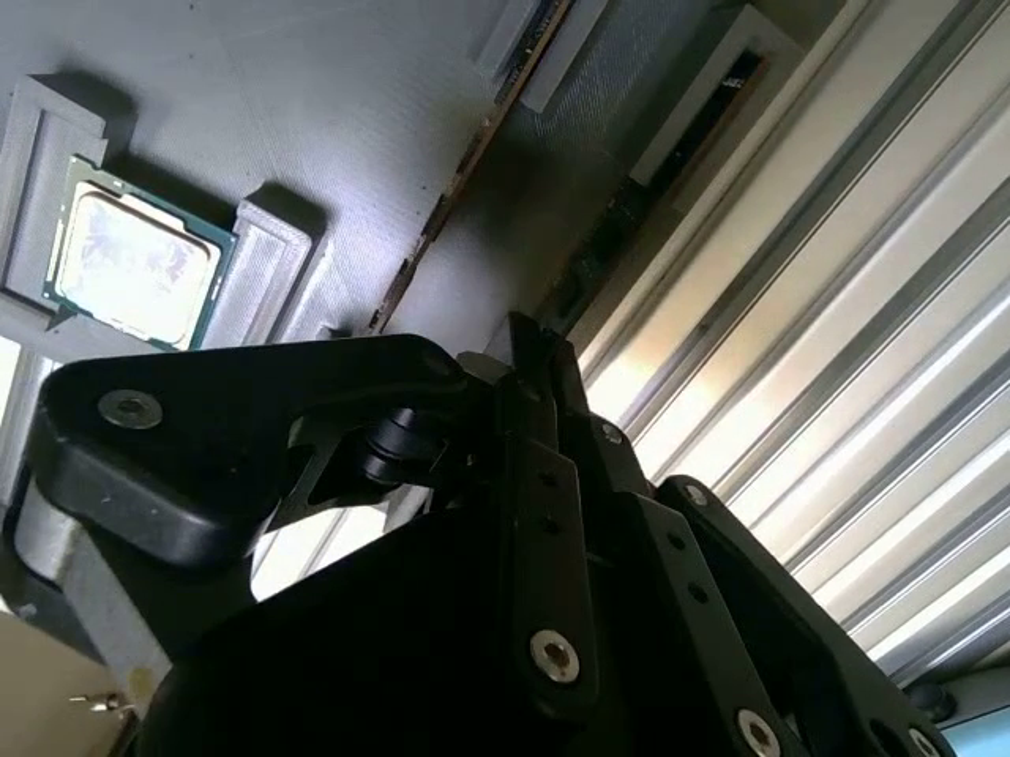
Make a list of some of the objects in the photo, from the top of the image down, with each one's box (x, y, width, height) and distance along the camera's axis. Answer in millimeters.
ribbed aluminum panel: [582, 0, 428, 683], 172 mm
gray plastic holder: [0, 74, 152, 289], 130 mm
gray plastic holder: [202, 199, 110, 150], 144 mm

